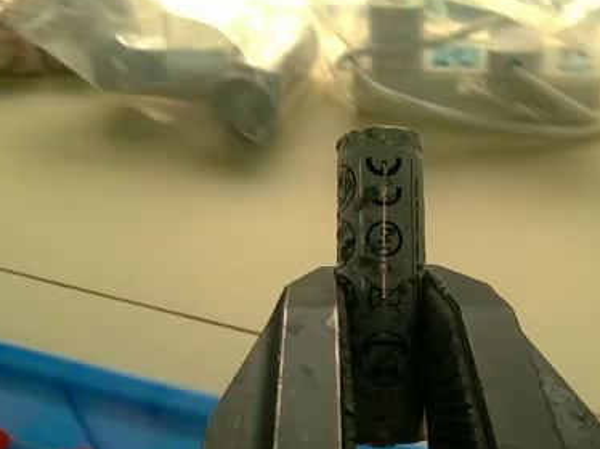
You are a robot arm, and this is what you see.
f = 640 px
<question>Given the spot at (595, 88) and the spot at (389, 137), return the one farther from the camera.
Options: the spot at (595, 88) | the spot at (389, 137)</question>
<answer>the spot at (595, 88)</answer>
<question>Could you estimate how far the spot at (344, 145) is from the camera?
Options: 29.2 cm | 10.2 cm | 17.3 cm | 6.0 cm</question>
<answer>10.2 cm</answer>
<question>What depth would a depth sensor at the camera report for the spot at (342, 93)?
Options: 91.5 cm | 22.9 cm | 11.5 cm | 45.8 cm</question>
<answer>45.8 cm</answer>
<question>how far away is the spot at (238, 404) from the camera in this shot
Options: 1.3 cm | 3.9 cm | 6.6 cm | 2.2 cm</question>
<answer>6.6 cm</answer>
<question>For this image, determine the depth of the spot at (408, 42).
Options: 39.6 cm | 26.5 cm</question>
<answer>39.6 cm</answer>
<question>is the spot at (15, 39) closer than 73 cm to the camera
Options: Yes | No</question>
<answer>Yes</answer>
